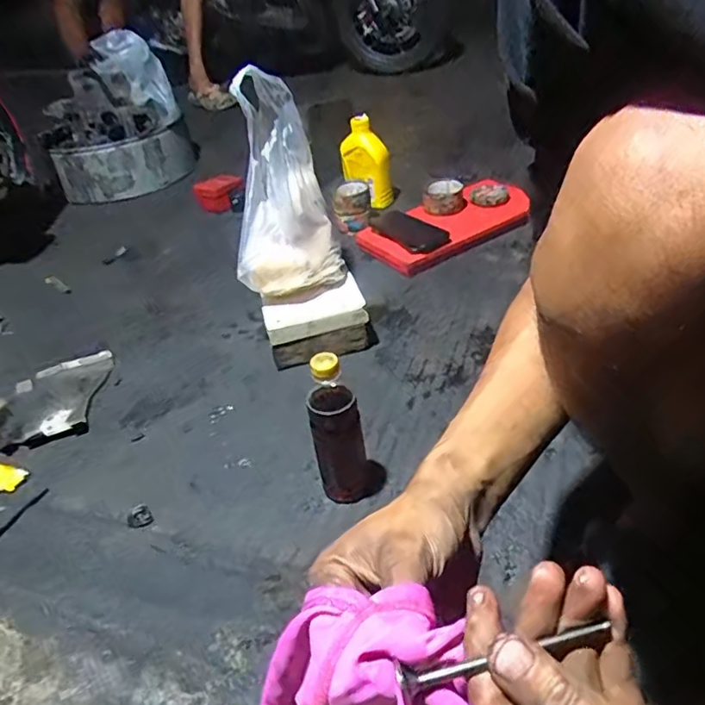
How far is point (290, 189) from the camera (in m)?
0.78
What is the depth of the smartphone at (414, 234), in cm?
108.9
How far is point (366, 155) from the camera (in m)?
1.19
